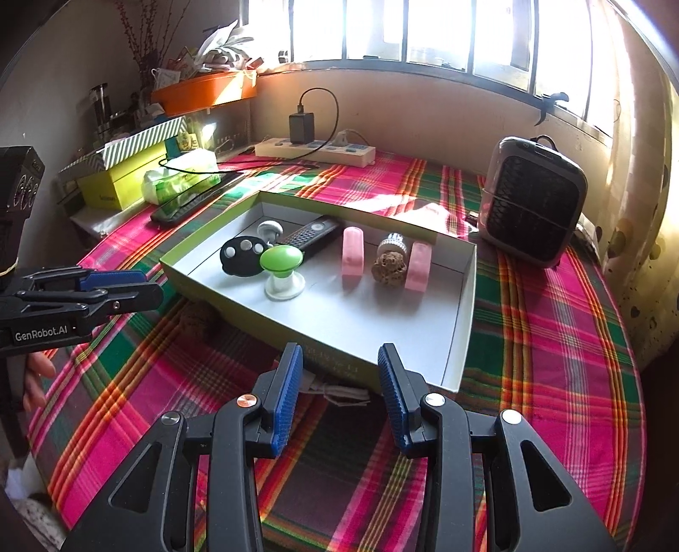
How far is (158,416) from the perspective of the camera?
129 mm

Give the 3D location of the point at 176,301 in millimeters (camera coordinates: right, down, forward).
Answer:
(-146, 15, 205)

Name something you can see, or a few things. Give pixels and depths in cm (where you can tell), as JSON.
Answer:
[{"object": "green-capped knob", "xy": [281, 259], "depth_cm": 19.2}, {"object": "power strip", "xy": [342, 153], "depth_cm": 42.9}, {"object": "shallow cardboard tray", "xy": [465, 297]}, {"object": "brown textured ball", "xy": [389, 262], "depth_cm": 20.0}, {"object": "small heater", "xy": [533, 202], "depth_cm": 20.2}, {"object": "dark remote control", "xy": [314, 236], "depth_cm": 23.0}]

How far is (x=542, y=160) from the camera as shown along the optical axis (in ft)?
0.58

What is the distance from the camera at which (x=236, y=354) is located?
170mm

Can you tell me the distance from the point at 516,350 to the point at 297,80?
0.67 meters

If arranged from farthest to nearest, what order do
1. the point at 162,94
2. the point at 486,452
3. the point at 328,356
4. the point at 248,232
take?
the point at 162,94 > the point at 248,232 > the point at 328,356 > the point at 486,452

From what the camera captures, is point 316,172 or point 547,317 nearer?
point 547,317

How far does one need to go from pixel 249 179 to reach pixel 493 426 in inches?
17.49

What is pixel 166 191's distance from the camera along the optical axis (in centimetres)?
33.8

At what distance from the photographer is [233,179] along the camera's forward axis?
1.217ft

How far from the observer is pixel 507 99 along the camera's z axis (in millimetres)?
342

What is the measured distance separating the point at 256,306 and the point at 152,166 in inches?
17.54

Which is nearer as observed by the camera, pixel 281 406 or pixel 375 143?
pixel 281 406

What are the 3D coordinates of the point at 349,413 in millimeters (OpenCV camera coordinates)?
(7, 77, 143)

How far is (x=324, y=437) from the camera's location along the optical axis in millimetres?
132

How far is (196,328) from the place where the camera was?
6.31 inches

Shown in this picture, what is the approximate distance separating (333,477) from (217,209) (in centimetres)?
33.7
